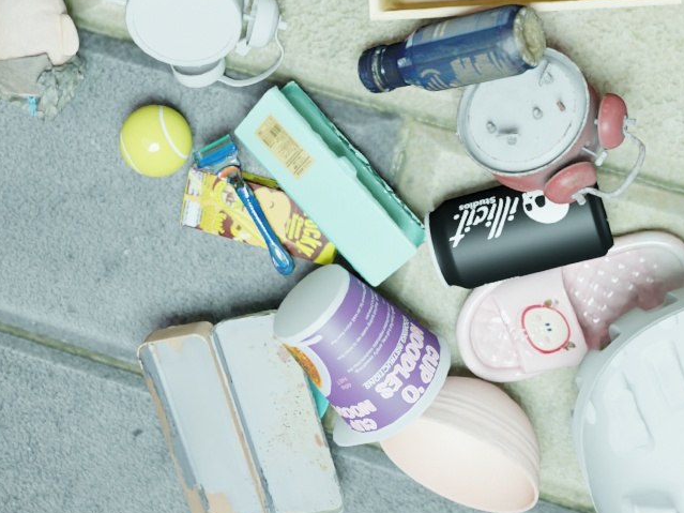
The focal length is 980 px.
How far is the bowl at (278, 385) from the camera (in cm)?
94.5
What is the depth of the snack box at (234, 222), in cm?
91.1
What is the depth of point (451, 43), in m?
0.769
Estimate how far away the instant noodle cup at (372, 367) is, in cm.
86.2
